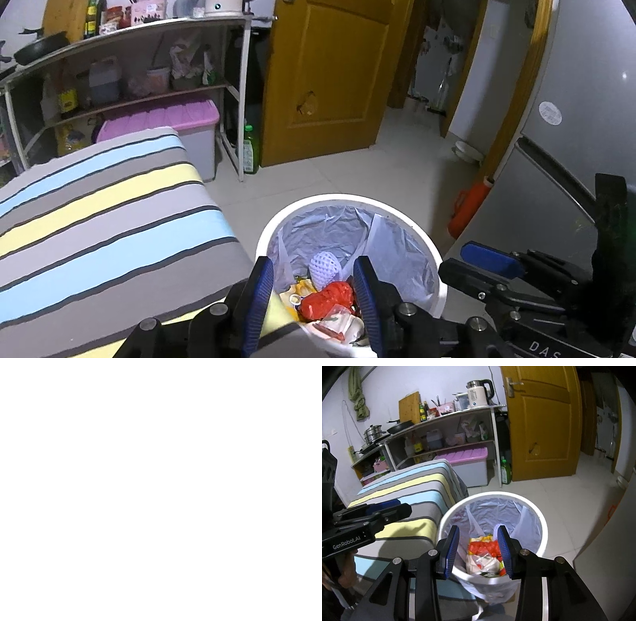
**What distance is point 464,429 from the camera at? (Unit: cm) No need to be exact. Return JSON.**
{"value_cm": 104}

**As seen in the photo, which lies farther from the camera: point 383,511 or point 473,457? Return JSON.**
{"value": "point 473,457"}

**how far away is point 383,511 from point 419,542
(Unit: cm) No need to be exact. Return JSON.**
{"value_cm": 11}

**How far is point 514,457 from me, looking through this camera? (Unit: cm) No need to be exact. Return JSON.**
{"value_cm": 103}

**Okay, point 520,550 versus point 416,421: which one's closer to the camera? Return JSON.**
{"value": "point 520,550"}

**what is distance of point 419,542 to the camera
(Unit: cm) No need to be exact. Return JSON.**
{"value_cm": 19}

